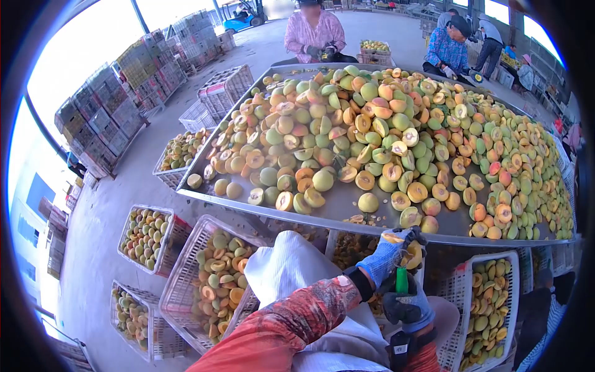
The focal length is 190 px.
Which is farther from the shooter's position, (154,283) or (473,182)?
(154,283)

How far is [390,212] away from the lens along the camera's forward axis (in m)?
0.520

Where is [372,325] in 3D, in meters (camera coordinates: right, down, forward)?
(0.202, 0.373, 0.401)

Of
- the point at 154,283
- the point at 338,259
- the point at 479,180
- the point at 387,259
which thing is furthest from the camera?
the point at 154,283

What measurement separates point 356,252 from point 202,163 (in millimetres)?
773

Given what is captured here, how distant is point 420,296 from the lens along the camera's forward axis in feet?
0.794

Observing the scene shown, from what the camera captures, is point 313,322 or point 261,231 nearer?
point 313,322

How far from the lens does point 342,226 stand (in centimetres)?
47.6

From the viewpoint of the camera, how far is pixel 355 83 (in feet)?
1.867

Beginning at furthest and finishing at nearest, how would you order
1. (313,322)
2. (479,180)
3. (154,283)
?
(154,283), (479,180), (313,322)

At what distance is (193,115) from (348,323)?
200.9cm

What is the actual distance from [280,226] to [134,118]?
11.038 ft

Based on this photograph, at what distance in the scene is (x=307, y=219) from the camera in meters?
0.506

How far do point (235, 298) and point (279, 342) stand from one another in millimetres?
535

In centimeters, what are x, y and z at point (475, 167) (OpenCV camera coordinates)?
(69.4, -9.3, 50.4)

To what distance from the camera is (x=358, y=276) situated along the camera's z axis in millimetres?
277

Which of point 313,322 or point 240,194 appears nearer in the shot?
point 313,322

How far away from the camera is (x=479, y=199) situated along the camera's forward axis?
0.475 meters

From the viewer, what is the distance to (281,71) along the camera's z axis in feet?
3.794

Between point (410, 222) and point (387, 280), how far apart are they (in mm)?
253

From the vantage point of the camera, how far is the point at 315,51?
1.126m

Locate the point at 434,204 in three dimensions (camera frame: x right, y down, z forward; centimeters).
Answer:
(39.9, 3.9, 46.1)

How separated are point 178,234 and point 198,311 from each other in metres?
0.413
